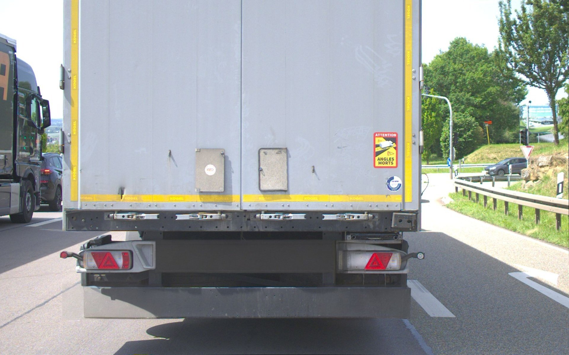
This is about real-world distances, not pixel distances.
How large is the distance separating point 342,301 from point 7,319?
377 centimetres

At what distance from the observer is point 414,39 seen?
7045mm

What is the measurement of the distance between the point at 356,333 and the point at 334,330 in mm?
251

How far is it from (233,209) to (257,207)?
6.5 inches

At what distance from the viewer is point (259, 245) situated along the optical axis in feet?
37.2

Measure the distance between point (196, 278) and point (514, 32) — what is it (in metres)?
29.0

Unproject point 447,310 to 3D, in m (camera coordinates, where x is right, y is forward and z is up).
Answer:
(1.69, 10.39, -1.39)

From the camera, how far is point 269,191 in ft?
24.0

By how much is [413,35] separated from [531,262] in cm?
915

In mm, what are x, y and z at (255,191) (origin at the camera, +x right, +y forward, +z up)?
(-194, 7268, -127)

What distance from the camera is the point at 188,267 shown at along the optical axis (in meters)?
7.35

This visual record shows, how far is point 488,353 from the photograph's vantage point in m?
7.98

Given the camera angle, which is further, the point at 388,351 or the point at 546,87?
the point at 546,87

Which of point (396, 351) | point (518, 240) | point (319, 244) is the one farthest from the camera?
point (518, 240)

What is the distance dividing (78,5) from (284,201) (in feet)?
6.48

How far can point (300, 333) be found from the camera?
8.84m

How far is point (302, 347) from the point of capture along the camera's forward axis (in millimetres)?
8147

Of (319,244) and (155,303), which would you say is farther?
(319,244)

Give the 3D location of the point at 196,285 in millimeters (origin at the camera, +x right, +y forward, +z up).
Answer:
(-692, 8121, -889)

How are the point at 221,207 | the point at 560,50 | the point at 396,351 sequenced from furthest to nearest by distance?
the point at 560,50 > the point at 396,351 > the point at 221,207

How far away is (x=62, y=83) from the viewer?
23.2 ft

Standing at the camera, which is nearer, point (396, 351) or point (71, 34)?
point (71, 34)

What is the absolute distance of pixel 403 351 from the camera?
25.1ft
